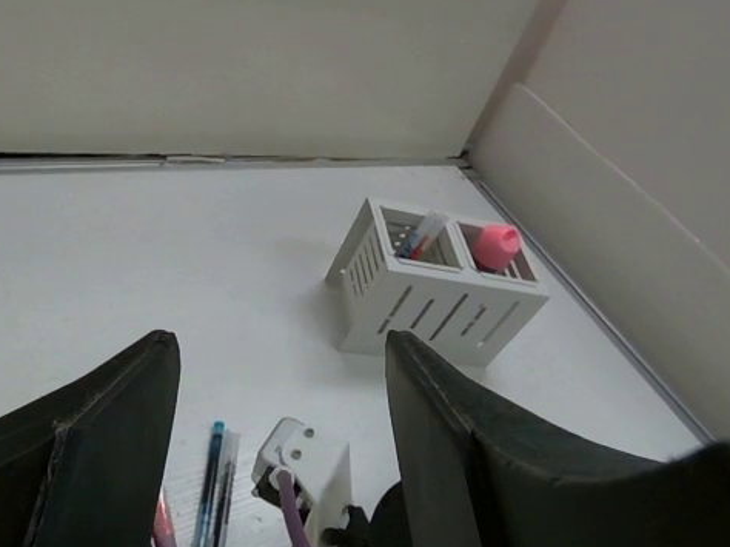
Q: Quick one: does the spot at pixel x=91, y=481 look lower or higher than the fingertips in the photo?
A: lower
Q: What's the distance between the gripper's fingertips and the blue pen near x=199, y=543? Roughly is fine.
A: 365 millimetres
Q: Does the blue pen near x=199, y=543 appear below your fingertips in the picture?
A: yes
